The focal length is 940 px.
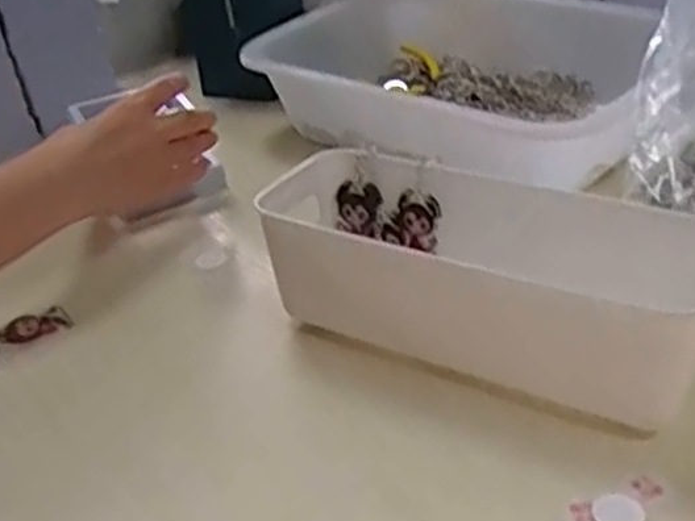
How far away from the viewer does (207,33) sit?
0.89 m

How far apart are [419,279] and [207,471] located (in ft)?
0.59

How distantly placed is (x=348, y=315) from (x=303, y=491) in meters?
0.10

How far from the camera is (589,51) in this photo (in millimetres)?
813

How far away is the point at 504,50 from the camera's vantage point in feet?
2.78

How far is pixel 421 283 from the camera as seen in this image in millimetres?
507

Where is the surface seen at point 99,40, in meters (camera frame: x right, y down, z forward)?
(-0.265, -0.235, 0.979)

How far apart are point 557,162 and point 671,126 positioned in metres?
0.07

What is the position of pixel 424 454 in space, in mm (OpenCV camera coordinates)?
(42, 107, 525)

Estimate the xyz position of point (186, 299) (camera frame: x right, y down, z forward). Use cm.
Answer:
(-10.8, 2.6, 62.4)

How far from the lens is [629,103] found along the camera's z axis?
60.9 cm

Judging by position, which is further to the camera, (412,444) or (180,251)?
(180,251)

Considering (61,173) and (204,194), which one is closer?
(61,173)

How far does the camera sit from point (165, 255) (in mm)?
672

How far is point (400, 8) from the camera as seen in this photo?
86.8 cm

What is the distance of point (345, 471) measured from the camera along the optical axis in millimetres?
539

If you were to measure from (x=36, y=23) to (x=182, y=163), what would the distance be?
12.62 inches

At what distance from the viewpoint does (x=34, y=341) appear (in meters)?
0.59

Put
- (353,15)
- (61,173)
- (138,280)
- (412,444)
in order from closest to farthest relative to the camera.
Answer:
(412,444), (61,173), (138,280), (353,15)

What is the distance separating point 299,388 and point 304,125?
29.0 cm

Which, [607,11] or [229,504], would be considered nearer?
[229,504]

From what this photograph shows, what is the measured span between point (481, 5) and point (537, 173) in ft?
0.94

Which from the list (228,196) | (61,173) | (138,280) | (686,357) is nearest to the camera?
(686,357)
